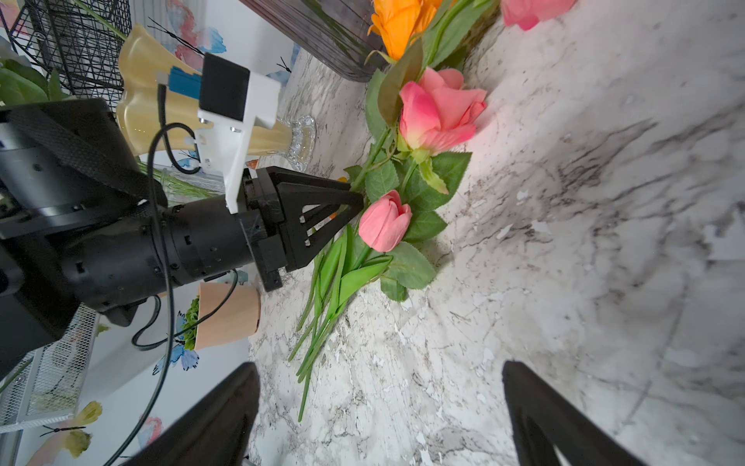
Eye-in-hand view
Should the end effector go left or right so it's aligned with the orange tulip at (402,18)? right
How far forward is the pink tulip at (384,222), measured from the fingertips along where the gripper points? about 11.5 centimeters
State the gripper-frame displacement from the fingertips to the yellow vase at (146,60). 25.9 centimeters left; 11.7 centimeters up; 27.5 centimeters forward
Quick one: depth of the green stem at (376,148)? about 21.3 centimeters
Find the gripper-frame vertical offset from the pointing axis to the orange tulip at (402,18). 13.4 centimeters up
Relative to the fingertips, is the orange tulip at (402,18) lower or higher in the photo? higher
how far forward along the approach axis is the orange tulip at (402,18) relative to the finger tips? about 17.8 centimeters
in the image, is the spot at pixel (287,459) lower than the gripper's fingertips yes
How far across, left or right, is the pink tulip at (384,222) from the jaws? 0.6 centimeters right
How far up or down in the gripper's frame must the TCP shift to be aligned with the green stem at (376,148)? 4.9 centimeters up
